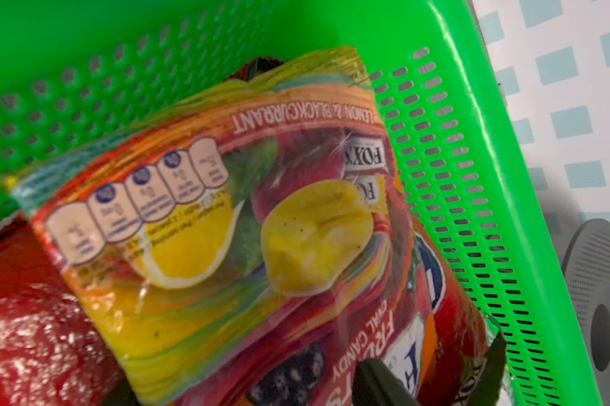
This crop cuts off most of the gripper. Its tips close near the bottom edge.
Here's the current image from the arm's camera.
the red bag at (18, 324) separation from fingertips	0.07 m
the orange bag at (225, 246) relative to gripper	0.01 m left, then 0.04 m up, then 0.01 m forward
